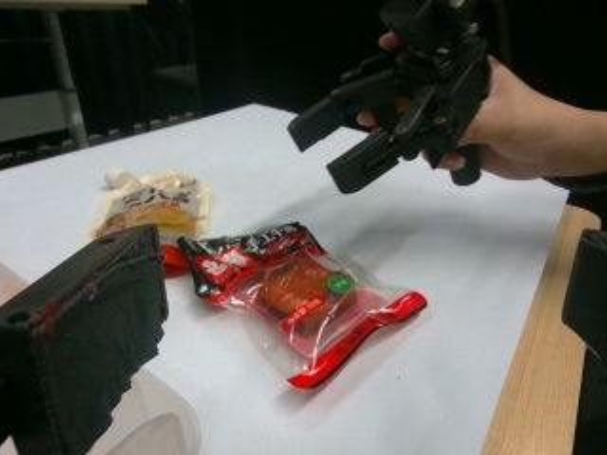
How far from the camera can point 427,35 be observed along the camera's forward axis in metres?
0.25

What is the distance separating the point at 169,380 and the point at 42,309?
18.5 centimetres

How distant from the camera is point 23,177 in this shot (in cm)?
43.1

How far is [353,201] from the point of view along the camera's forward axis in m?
0.42

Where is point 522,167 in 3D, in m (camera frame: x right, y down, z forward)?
(0.171, -0.047, 0.311)

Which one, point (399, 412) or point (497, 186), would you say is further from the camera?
point (497, 186)

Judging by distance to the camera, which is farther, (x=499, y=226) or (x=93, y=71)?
(x=93, y=71)

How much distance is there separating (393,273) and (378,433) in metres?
0.14

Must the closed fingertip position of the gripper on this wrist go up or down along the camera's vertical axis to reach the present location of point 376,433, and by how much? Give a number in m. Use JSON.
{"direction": "down", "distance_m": 0.094}

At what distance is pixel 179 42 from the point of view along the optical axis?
8.048 feet

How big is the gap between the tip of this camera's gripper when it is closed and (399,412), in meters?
0.14

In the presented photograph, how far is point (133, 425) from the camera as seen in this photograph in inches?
6.85

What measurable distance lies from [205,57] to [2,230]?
4.266 feet

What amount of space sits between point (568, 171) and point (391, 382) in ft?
0.69

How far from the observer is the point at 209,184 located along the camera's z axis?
437mm

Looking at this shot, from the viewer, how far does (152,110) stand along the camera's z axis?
2480 mm

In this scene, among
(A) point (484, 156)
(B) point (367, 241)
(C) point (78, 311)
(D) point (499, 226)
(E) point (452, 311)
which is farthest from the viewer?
(D) point (499, 226)

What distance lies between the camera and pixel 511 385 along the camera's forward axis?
25.1 cm

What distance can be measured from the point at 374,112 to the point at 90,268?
0.27 metres

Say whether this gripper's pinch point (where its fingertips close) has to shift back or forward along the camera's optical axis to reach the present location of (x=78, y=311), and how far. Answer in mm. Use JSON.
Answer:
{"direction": "back", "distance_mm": 49}

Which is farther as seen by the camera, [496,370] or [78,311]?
[496,370]

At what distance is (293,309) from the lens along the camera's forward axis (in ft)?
0.81

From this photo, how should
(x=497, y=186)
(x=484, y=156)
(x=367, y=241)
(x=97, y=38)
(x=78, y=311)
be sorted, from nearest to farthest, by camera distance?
(x=78, y=311) → (x=484, y=156) → (x=367, y=241) → (x=497, y=186) → (x=97, y=38)

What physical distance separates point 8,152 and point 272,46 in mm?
1374

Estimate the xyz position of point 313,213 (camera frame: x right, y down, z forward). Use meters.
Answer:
(0.011, -0.014, 0.394)

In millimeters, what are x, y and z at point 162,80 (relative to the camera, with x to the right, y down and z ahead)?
(-606, -634, 1807)

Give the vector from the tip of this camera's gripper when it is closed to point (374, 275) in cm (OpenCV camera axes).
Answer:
(3.9, 2.9, 20.0)
